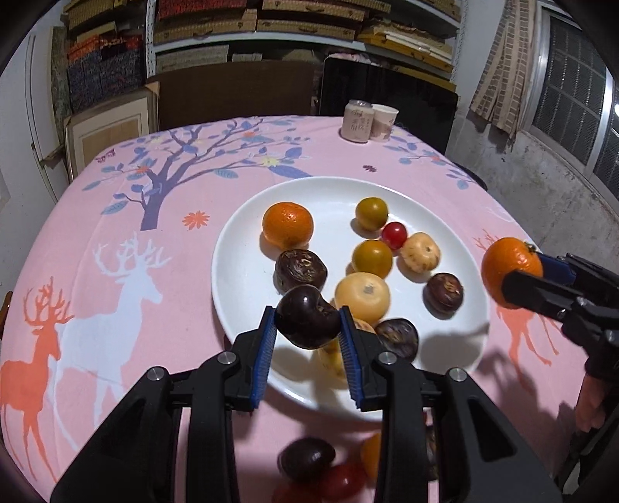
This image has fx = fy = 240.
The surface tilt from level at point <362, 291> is 11 degrees.
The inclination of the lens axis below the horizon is 47 degrees.
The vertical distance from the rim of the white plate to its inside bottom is 3.0 centimeters.
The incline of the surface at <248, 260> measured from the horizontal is 32 degrees.
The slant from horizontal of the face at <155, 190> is 0 degrees.
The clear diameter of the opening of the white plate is 24.9 centimeters.
